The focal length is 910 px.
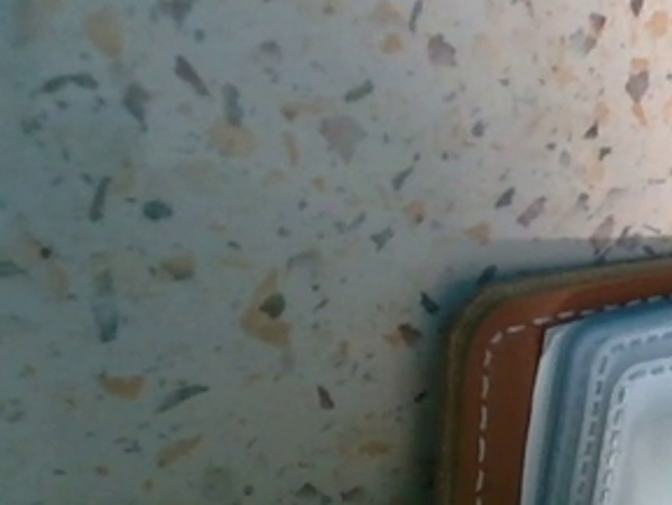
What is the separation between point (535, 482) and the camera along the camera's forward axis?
0.081 metres

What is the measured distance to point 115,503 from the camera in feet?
0.239

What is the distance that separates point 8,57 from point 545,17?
1.55 inches

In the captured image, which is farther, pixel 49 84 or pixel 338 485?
pixel 338 485

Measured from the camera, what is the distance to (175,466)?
0.074 m

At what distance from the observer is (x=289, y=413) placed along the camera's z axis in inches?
3.01

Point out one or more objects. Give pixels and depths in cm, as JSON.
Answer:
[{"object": "holder", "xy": [568, 424], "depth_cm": 7.8}]

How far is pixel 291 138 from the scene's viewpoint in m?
0.068

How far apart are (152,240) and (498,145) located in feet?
0.094

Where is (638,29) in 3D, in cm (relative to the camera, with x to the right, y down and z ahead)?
(2.6, -1.9, 7.7)

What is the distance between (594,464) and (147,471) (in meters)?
0.039

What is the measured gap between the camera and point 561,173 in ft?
0.259

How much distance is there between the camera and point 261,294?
0.072 meters

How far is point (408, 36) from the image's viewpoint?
0.225ft

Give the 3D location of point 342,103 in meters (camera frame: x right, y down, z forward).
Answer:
(0.001, -0.011, 0.069)
